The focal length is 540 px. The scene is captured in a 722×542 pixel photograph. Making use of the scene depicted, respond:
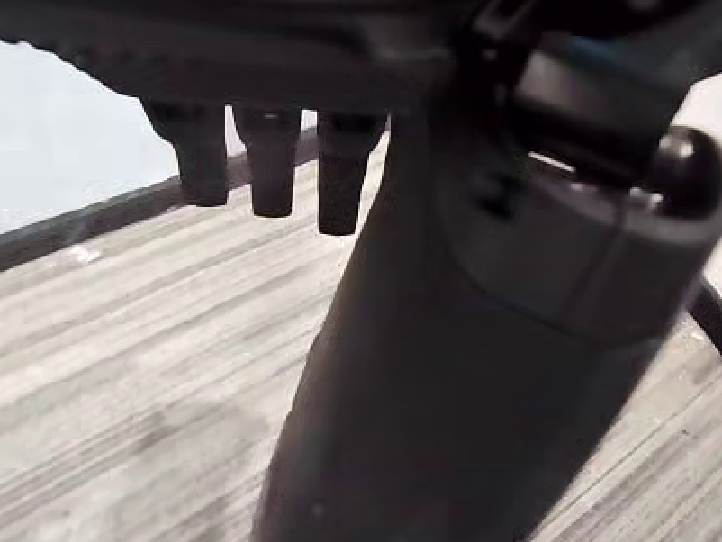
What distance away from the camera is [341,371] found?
9.0cm

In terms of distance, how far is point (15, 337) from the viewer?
1.872 feet

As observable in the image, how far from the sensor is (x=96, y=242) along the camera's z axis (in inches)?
25.07

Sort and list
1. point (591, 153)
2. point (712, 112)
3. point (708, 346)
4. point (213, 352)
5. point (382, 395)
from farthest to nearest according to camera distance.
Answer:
point (708, 346) → point (712, 112) → point (213, 352) → point (382, 395) → point (591, 153)

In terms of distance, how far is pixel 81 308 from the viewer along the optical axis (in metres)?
0.601

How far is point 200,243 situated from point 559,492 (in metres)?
0.628

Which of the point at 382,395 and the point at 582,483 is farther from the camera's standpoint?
the point at 582,483

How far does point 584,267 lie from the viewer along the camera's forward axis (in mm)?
64

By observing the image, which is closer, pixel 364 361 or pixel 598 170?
pixel 598 170

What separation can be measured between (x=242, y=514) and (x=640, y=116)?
0.584 metres

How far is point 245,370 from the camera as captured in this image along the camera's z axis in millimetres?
619

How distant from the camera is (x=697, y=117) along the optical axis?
726 millimetres

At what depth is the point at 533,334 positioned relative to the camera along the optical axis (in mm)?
70

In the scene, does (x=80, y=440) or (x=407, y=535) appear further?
(x=80, y=440)

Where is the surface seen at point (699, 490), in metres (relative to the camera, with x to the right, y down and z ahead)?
(0.418, 0.272, 0.699)

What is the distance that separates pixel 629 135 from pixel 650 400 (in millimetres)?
783

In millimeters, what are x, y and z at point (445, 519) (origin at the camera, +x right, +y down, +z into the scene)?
(13, 39, 87)

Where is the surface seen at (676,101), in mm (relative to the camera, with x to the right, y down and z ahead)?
(35, -19, 61)

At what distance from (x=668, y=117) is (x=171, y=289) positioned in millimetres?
632

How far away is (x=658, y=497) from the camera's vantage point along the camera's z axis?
0.681 metres

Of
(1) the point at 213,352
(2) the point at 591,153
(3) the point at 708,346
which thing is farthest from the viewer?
(3) the point at 708,346

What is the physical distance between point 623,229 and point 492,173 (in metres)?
0.016

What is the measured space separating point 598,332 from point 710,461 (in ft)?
2.643
